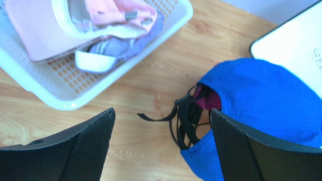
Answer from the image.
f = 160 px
Does the lavender hat at pixel column 121, row 47 lie closer than 12 centimeters to the tips of the claw? no
